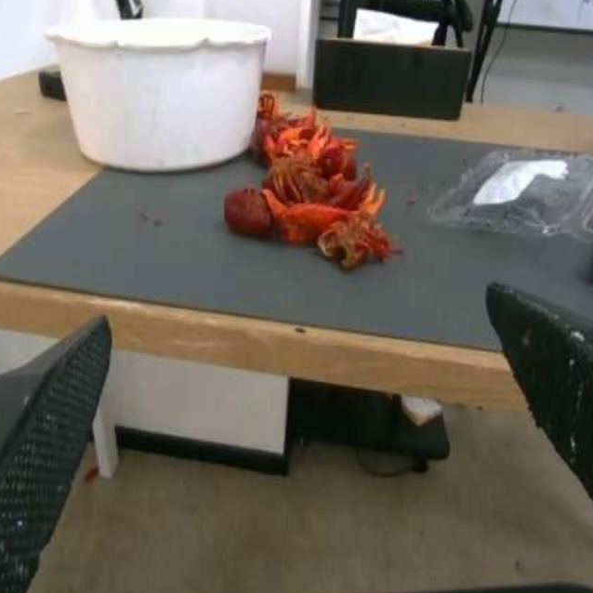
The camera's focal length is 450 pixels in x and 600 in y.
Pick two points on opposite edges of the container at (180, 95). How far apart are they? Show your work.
Real size ≈ 18.1 cm
Opposite edges: (66, 95), (257, 95)
Size in the image = 257 - 66 = 191 px
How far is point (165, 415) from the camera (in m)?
1.180
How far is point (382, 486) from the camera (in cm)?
116.4
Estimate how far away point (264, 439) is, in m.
1.154
